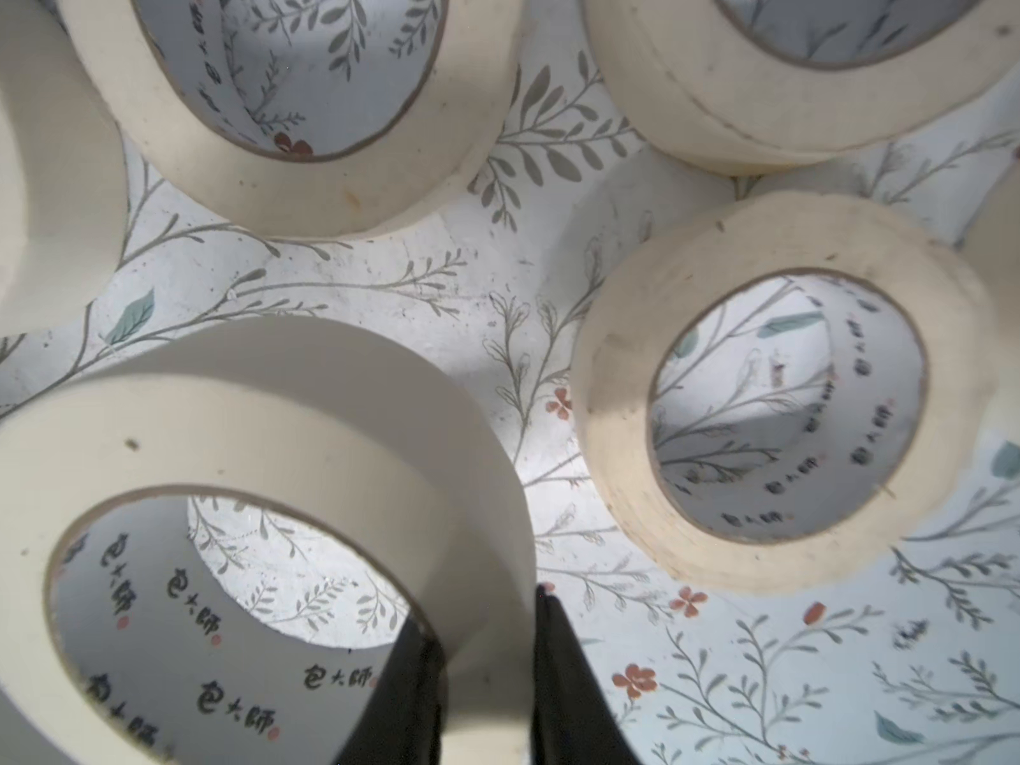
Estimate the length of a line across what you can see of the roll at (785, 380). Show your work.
Real size ≈ 11.9 cm
Endpoints: (729, 207), (849, 573)
Size in pixels = sqrt((849 - 729)^2 + (573 - 207)^2) = 385 px
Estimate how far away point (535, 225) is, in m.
0.151
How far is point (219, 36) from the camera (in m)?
0.139
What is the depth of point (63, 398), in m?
0.066
